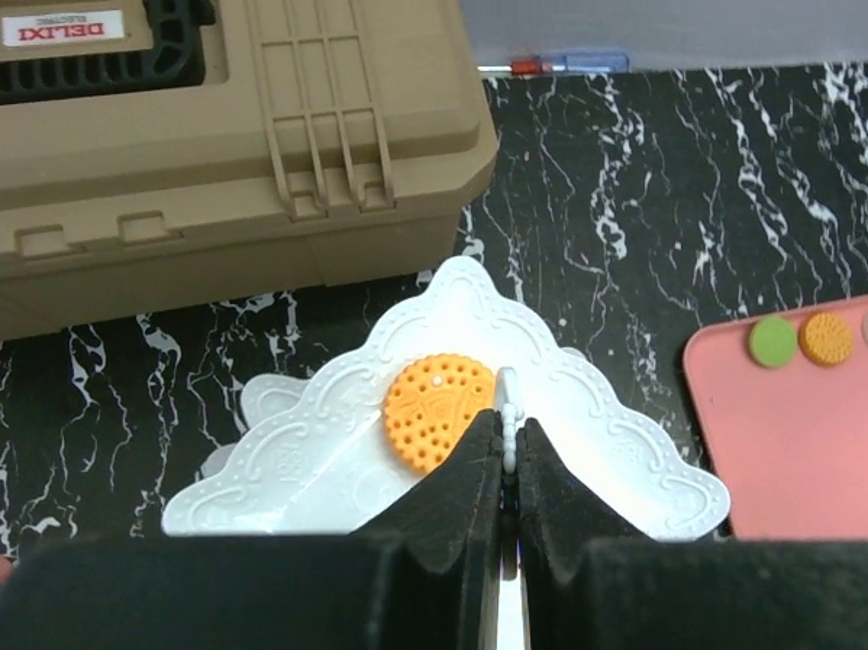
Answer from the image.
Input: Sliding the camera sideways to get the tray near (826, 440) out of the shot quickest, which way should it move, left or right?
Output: left
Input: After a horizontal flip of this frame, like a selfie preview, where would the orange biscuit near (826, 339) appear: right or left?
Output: left
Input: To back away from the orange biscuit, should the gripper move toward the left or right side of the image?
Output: left
